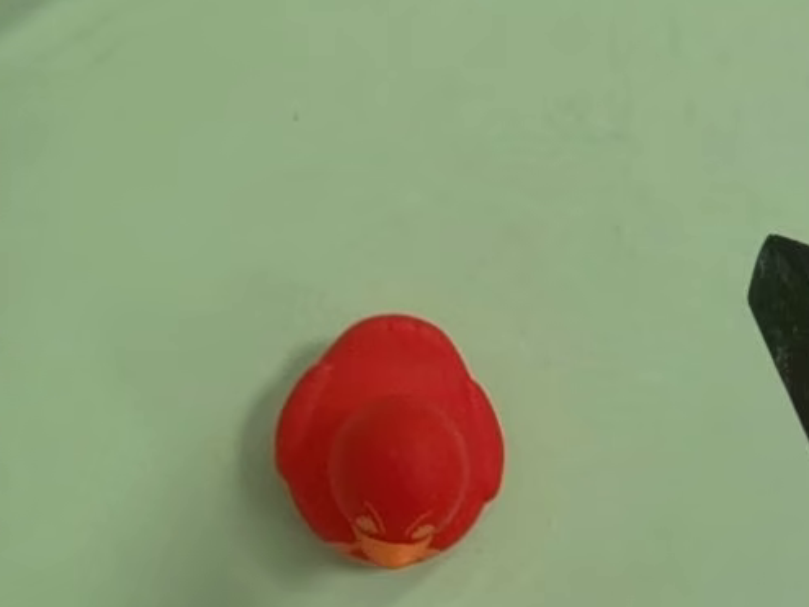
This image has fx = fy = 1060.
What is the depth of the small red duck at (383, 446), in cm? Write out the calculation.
Physical span ≈ 4.4 cm
Opposite edges: (295, 502), (480, 387)
Span in pixels = √((480 − 295)² + (502 − 387)²) = 218 px
Depth = focal length × physical span ÷ span in pixels = 1060 × 4.4 ÷ 218 = 21.4 cm
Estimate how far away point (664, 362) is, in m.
0.24
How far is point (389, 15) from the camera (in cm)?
27.7
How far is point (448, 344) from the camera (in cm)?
22.1
